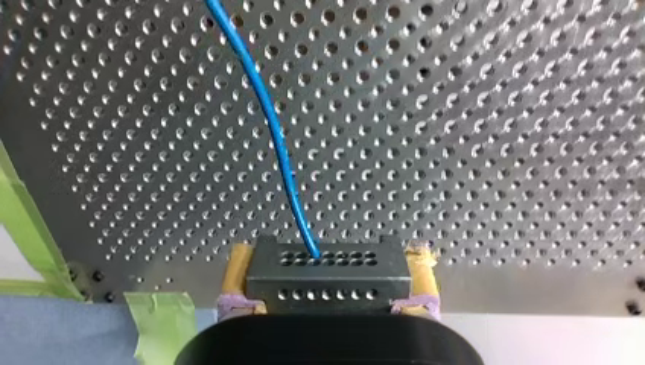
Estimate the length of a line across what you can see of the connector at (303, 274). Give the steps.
True size ~ 3.9 cm
Endpoints: (247, 274), (408, 274)
Size in pixels = 408 - 247 = 161 px
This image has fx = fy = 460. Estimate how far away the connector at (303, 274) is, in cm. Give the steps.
Distance from the camera = focal length * true size / size in pixels = 460 * 3.9 / 161 = 11.1 cm
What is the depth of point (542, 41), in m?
0.284
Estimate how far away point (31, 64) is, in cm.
33.2
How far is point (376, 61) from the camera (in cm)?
30.4
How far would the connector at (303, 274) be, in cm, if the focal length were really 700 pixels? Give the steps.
Distance from the camera = focal length * true size / size in pixels = 700 * 3.9 / 161 = 17.0 cm
